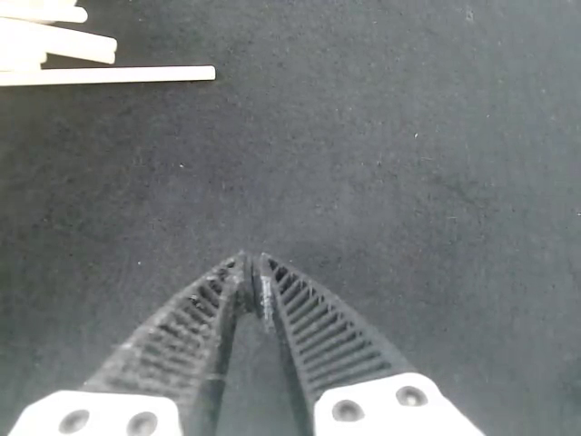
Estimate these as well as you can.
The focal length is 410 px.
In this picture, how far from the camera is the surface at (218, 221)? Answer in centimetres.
17.0 centimetres

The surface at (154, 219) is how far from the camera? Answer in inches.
6.5 inches

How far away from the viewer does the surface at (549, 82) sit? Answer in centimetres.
23.4 centimetres

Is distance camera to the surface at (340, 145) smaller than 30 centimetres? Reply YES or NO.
YES

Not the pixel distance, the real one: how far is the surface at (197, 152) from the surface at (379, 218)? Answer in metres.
0.086 metres

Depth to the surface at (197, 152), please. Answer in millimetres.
175 millimetres

